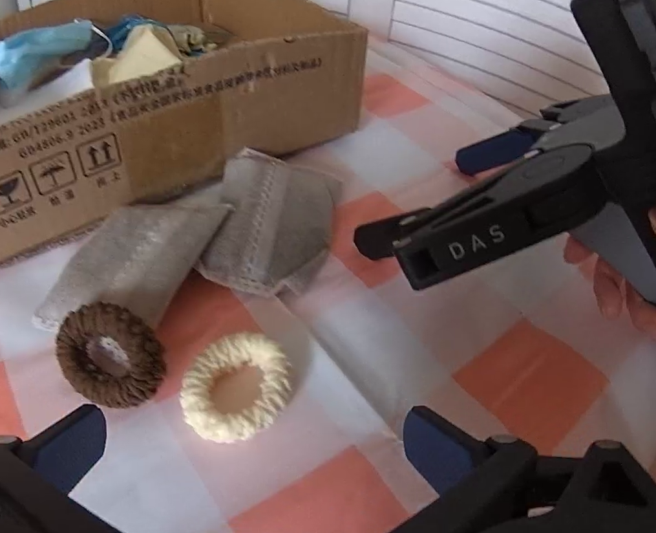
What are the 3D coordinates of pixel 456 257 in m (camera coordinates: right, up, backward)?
(0.048, 0.004, -0.174)

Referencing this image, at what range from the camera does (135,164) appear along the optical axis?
22.8cm

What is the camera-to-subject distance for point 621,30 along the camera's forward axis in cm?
11.9

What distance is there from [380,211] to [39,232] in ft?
0.609

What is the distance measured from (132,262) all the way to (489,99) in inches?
12.85

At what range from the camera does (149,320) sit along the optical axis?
0.184 metres

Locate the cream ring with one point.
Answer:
(236,386)

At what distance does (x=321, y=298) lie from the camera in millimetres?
224

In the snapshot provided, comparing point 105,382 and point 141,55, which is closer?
point 105,382

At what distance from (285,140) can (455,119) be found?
14.7 cm

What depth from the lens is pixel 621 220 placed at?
170 mm

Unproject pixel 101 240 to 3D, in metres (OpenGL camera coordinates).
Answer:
(-0.106, 0.013, -0.209)

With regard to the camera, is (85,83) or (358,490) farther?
(85,83)

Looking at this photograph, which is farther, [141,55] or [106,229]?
[141,55]

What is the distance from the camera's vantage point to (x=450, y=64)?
0.486 m

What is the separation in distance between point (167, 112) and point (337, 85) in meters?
0.105

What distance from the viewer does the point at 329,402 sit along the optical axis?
187 mm

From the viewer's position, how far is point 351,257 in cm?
24.4
